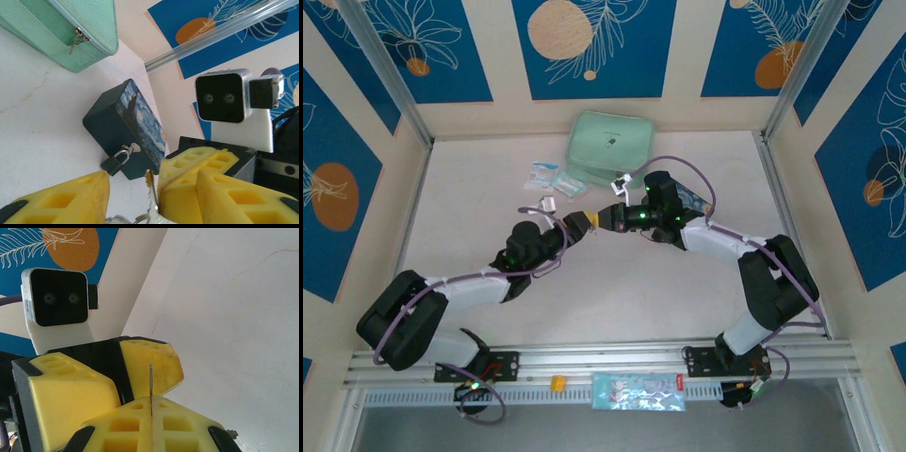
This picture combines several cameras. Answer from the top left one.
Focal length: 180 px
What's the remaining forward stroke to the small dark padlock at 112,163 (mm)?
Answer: 179 mm.
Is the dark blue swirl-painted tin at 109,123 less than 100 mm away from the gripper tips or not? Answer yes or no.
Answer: No.
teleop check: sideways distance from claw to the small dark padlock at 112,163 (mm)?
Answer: Left: 67 mm.
